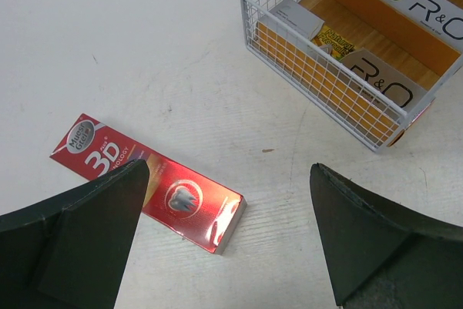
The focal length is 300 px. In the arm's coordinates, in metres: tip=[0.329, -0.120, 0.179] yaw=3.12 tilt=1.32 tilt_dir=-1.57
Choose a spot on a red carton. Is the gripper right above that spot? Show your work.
Red carton: pixel (201, 209)
Where the gripper would land: (248, 221)
Error right in the picture ≈ -0.039 m
Error up in the picture ≈ 0.004 m
Picture right, in the arm's axes = (cos(yaw), sin(yaw)) = (cos(3.12), sin(3.12)) = (-1.000, 0.022)
Picture up, in the arm's axes = (-sin(yaw), cos(yaw)) = (-0.022, -1.000)
Move = error right × picture right + error up × picture up = -0.039 × (-1.000, 0.022) + 0.004 × (-0.022, -1.000) = (0.039, -0.005) m
Target = tip + move = (0.329, -0.120) + (0.039, -0.005) = (0.368, -0.125) m
Distance to move = √(0.039² + (-0.005)²) = 0.039 m
Lined up (within 0.02 m)? 0.039 ≥ 0.02, so no
